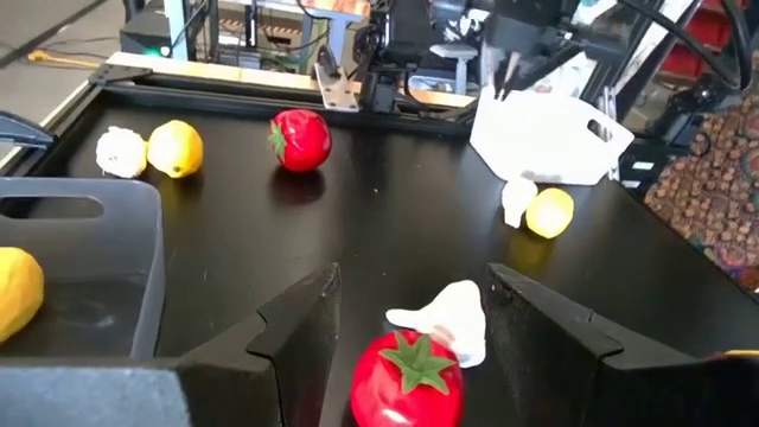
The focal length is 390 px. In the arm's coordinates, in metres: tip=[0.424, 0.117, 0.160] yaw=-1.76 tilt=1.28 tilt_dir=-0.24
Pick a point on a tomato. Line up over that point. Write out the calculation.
Tomato: pixel (407, 389)
Spot straight below the gripper: below the image
Offset right in the image ≈ 0.018 m
Offset up in the image ≈ 0.027 m
Image right, in the arm's axes = (cos(yaw), sin(yaw)) = (cos(-1.76), sin(-1.76)) = (-0.188, -0.982)
Image up, in the arm's axes = (-sin(yaw), cos(yaw)) = (0.982, -0.188)
Move = offset right × image right + offset up × image up = 0.018 × (-0.188, -0.982) + 0.027 × (0.982, -0.188) = (0.023, -0.023) m
Goal = tip + move = (0.424, 0.117) + (0.023, -0.023) = (0.447, 0.094) m
Distance to move = √(0.023² + (-0.023)²) = 0.033 m
Lined up to begin with (within 0.02 m)? 0.033 ≥ 0.02, so no
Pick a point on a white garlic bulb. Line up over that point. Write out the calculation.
White garlic bulb: pixel (122, 146)
Spot straight below the gripper: below the image
Offset right in the image ≈ -0.234 m
Offset up in the image ≈ 0.243 m
Image right, in the arm's axes = (cos(yaw), sin(yaw)) = (cos(-1.76), sin(-1.76)) = (-0.188, -0.982)
Image up, in the arm's axes = (-sin(yaw), cos(yaw)) = (0.982, -0.188)
Move = offset right × image right + offset up × image up = -0.234 × (-0.188, -0.982) + 0.243 × (0.982, -0.188) = (0.283, 0.184) m
Goal = tip + move = (0.424, 0.117) + (0.283, 0.184) = (0.707, 0.301) m
Distance to move = √(0.283² + 0.184²) = 0.338 m
Lined up to begin with (within 0.02 m)? 0.338 ≥ 0.02, so no
